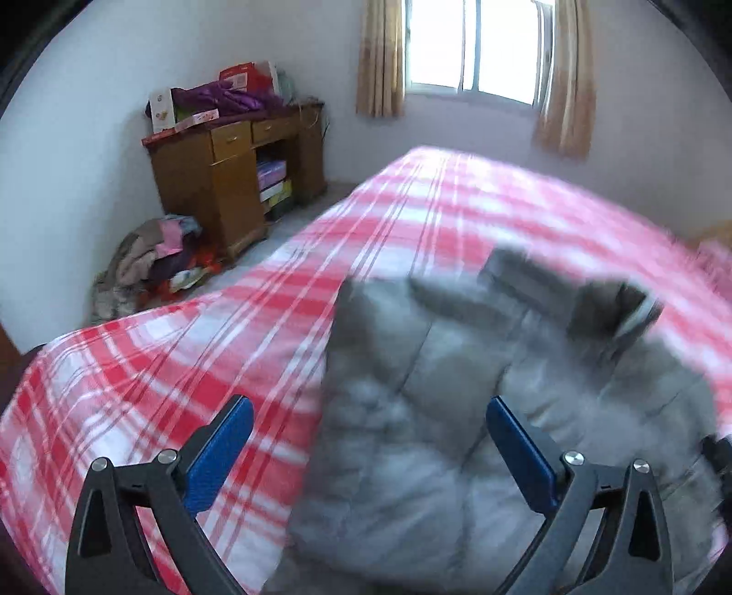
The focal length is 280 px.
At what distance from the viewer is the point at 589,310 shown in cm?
21.7

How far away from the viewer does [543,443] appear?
68 millimetres

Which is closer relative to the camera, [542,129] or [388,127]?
[542,129]

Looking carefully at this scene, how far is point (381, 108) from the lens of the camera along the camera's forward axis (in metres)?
1.526

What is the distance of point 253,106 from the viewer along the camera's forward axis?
114.2cm

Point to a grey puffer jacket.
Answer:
[458, 412]

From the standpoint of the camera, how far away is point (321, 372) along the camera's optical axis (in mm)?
227

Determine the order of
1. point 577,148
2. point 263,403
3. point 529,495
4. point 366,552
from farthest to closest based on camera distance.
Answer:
point 577,148 → point 263,403 → point 366,552 → point 529,495

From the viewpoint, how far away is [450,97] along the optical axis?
4.570 ft

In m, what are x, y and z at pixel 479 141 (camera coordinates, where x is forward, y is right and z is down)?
(1.529, 0.738, -1.164)

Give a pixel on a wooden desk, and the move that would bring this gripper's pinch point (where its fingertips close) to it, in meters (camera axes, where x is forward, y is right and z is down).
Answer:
(234, 183), offset (1.123, -0.713, -0.730)

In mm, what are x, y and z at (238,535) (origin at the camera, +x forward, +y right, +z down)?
(127, -84, 142)

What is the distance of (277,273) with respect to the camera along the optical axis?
12.89 inches

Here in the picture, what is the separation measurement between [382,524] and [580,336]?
0.240m

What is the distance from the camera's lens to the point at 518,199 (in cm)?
56.0

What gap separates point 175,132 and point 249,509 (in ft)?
4.990

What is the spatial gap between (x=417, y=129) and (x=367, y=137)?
37.6 centimetres

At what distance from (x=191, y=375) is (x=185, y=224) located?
1.413 meters

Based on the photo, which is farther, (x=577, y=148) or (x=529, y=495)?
(x=577, y=148)
